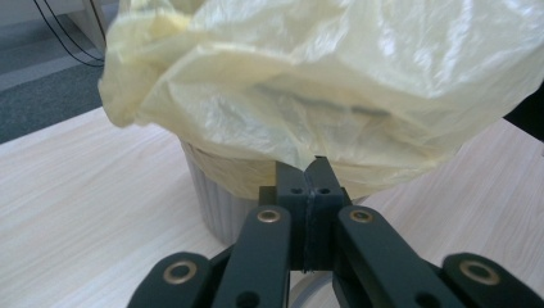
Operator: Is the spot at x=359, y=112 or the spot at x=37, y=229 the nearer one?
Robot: Of the spot at x=359, y=112 and the spot at x=37, y=229, the camera is closer to the spot at x=359, y=112.
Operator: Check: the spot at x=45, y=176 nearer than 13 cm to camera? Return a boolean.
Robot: false
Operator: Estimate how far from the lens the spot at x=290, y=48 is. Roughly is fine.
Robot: Along the camera's viewing axis, the spot at x=290, y=48 is 9 cm out.
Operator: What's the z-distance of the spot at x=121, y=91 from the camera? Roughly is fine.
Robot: In this image, the depth of the spot at x=121, y=91 is roughly 11 cm.
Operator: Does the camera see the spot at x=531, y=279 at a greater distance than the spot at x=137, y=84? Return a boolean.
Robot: true
